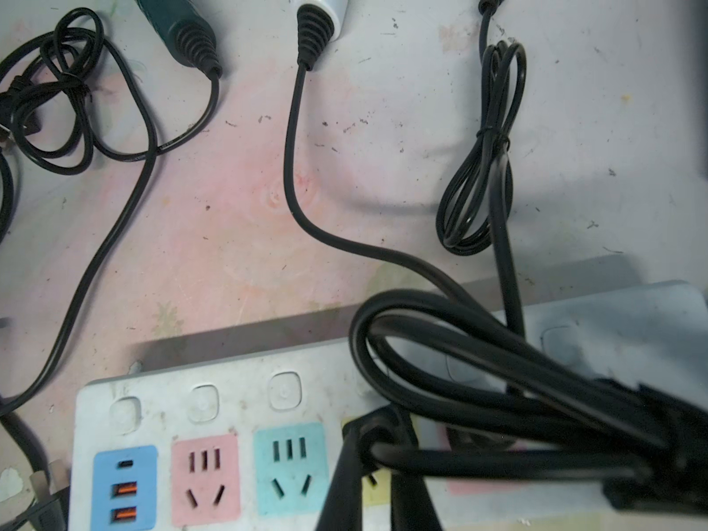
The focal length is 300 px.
the spot at (x=597, y=223) depth estimate = 159 mm
farther from viewpoint the spot at (x=546, y=235) vs the spot at (x=295, y=125) = the spot at (x=295, y=125)
the spot at (x=627, y=183) distance from viewpoint = 160 mm
the spot at (x=83, y=226) distance from viewpoint = 224 mm
